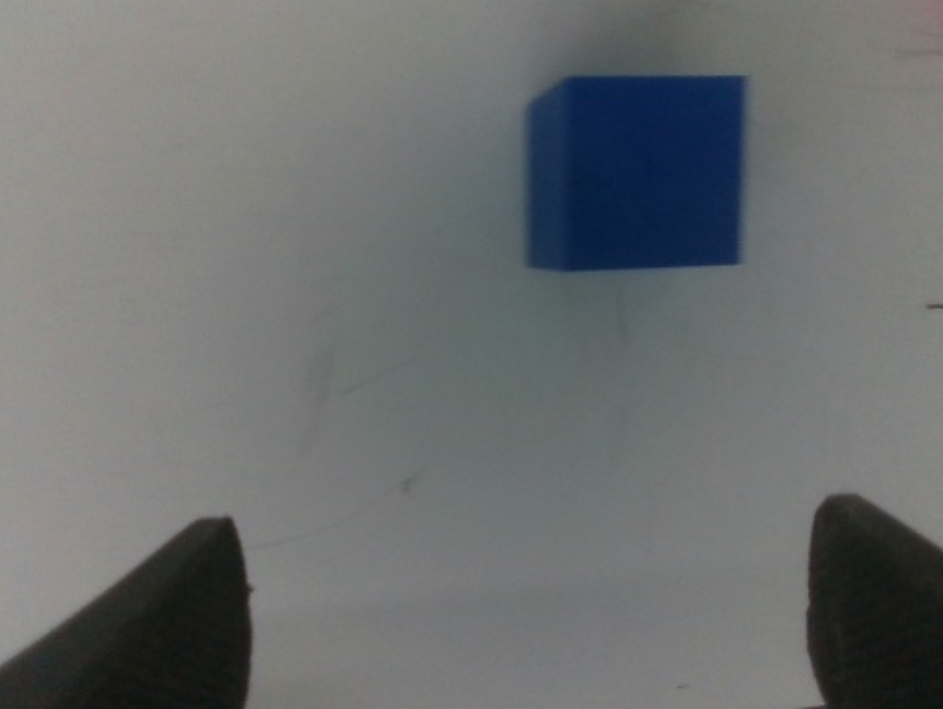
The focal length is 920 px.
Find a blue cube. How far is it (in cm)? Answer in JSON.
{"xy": [641, 172], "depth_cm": 23.8}
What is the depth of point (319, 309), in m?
0.286
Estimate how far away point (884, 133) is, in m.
0.307
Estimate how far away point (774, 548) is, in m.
0.315
